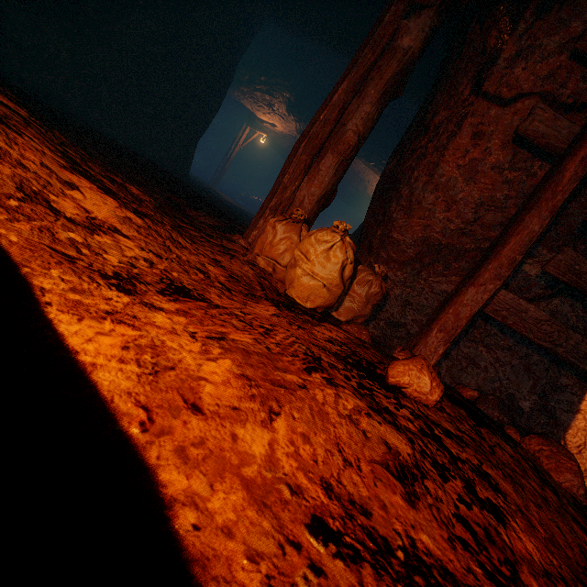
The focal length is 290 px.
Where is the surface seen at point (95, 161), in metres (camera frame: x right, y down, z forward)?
(-1.55, -1.03, 2.29)

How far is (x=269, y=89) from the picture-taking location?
12.4 m

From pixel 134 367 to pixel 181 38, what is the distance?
7.57 meters

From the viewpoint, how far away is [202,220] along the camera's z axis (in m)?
3.47

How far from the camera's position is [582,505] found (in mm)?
1637

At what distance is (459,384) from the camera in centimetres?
223

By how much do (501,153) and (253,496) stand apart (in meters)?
3.42

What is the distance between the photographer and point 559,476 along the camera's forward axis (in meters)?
1.68

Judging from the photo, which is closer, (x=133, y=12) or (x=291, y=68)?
(x=133, y=12)

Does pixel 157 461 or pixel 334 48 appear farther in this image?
pixel 334 48

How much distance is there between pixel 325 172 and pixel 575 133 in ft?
6.50

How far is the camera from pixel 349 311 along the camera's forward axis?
2711 mm

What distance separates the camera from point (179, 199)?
3719 mm

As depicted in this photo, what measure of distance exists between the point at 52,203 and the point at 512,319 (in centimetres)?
319

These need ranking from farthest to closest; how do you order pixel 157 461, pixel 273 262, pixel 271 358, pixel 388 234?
pixel 388 234, pixel 273 262, pixel 271 358, pixel 157 461

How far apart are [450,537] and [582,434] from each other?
295 cm

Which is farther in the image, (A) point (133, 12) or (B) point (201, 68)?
(B) point (201, 68)

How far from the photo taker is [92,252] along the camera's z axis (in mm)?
1163

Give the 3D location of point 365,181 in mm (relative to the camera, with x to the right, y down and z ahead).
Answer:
(4132, -6448, 16844)

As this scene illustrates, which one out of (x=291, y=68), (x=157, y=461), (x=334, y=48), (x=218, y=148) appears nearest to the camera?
(x=157, y=461)

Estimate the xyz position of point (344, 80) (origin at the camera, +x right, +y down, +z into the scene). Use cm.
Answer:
(46, -191, 263)

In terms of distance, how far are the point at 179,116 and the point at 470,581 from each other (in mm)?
8323

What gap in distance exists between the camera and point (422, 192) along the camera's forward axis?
3.09 metres
